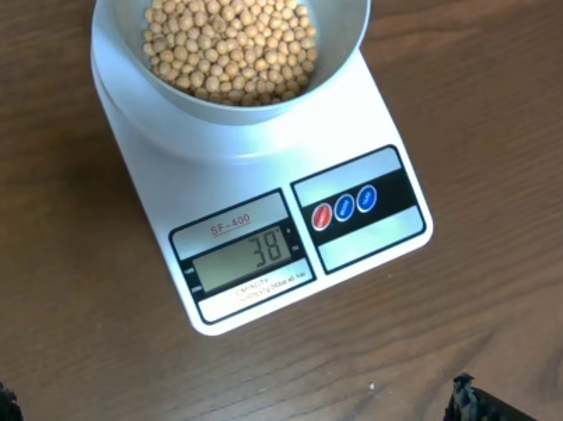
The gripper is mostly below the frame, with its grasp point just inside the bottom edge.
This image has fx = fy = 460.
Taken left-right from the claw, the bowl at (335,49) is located 50 millimeters right.
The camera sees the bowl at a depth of 226 millimeters.
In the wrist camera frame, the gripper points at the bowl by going up.
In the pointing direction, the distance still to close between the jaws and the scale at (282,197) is 171 millimeters.
